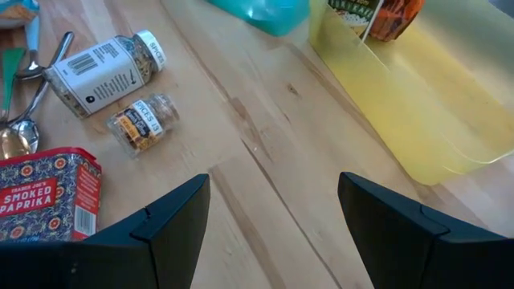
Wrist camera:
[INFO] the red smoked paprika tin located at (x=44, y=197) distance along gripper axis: 0.059 meters
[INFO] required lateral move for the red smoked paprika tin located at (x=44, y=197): left
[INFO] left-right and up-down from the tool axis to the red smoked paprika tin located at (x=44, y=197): 0.157 meters to the left, 0.043 meters down
